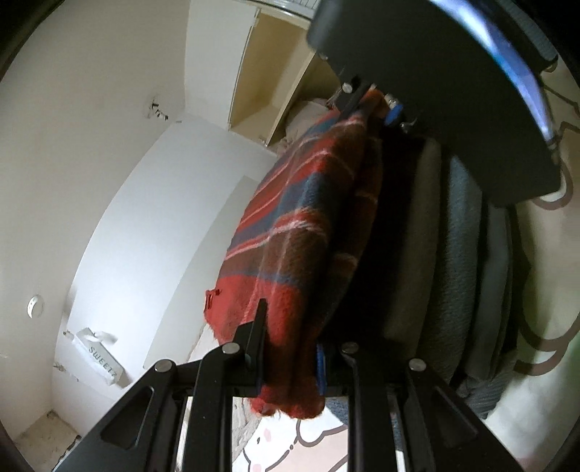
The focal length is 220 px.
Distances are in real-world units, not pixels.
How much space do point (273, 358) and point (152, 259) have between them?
1177mm

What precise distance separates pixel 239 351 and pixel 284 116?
4.182 feet

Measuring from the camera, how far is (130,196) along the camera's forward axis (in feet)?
3.381

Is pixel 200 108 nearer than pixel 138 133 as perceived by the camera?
No

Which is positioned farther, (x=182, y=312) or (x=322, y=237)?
(x=182, y=312)

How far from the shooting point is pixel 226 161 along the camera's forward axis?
1.300 m

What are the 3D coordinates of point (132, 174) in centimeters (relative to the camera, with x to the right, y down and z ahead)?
(-93.7, -44.2, 105.4)

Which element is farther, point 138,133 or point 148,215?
point 148,215

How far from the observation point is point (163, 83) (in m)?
0.765

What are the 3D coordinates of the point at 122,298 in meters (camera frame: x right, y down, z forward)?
(-0.862, 0.264, 0.910)

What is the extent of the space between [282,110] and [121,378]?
167.1 cm

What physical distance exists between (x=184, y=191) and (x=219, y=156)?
32.7 centimetres

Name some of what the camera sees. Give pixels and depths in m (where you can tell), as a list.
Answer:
- beige open cabinet (276, 84): 1.085 m
- white tissue box marked SWEET (98, 356)

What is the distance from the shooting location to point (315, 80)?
38.44 inches

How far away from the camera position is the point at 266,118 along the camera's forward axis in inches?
54.42

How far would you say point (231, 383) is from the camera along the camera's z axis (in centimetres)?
6.4

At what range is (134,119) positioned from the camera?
29.85 inches

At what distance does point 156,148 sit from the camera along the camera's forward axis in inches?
44.83
